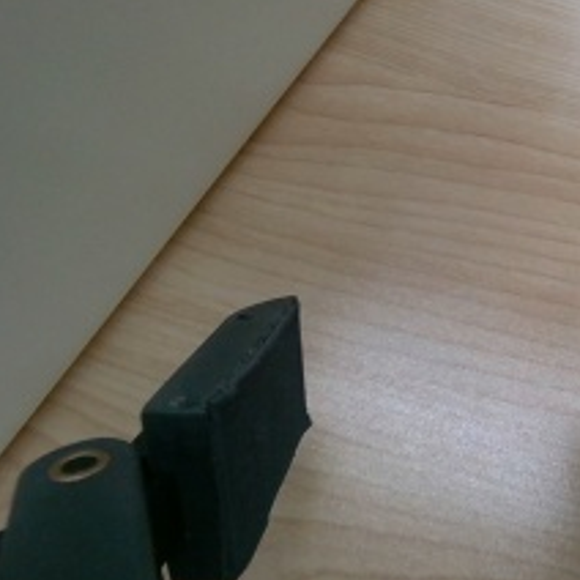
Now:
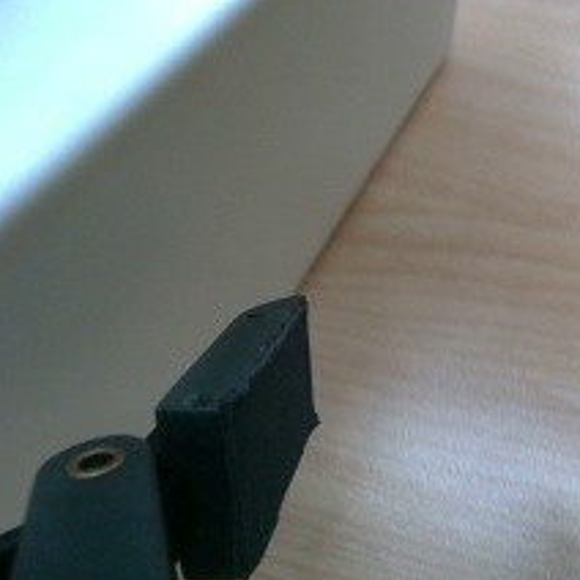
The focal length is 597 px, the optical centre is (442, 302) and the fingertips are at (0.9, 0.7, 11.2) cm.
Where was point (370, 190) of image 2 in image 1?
[326, 58]
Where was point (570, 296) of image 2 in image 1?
[543, 179]
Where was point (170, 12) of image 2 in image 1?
out of view
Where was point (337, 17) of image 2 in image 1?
out of view
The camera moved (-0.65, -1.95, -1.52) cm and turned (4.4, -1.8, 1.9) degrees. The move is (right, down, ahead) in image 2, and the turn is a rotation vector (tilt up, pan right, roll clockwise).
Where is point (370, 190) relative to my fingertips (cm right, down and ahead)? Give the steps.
Same point in image 1: (326, 58)
Lens distortion: small
With the camera's turn undone = (326, 58) rotated by (-4.4, 1.8, -1.9) degrees = (341, 115)
Parallax in y = 115 - 190 = -75 px
Pixels from centre = 115 - 302 = -187 px
Depth = (focal length * move down - pixels from centre * move ahead) / parallax = (597 * (-1.95) - (-187) * (-1.52)) / (-75) = (-1164.15 - 284.24) / (-75) = -1448.39 / (-75) = 19.3 cm
Right of the camera = (x - centre x) * depth / focal length = (370 - 442) * 19.3 / 597 = -2.3 cm
Down from the camera = (y - centre y) * depth / focal length = (190 - 302) * 19.3 / 597 = -3.6 cm
From the fingertips = (right, down, depth) - fingertips = (-2.3, -3.6, 19.3) - (0.9, 0.7, 11.2) = (-3.2, -4.3, 8.1) cm
Between the fingers? no
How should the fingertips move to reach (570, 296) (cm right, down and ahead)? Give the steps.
Same point in image 1: (543, 179)
Lens distortion: small
With the camera's turn undone = (543, 179) rotated by (-4.4, 1.8, -1.9) degrees = (558, 222)
Parallax in y = 222 - 296 = -74 px
Pixels from centre = 222 - 302 = -80 px
Depth = (focal length * move down - pixels from centre * move ahead) / parallax = (597 * (-1.95) - (-80) * (-1.52)) / (-74) = (-1164.15 - 121.6) / (-74) = -1285.75 / (-74) = 17.4 cm
Right of the camera = (x - centre x) * depth / focal length = (570 - 442) * 17.4 / 597 = 3.7 cm
Down from the camera = (y - centre y) * depth / focal length = (296 - 302) * 17.4 / 597 = -0.2 cm
From the fingertips = (right, down, depth) - fingertips = (3.7, -0.2, 17.4) - (0.9, 0.7, 11.2) = (2.8, -0.9, 6.2) cm
Between the fingers? no
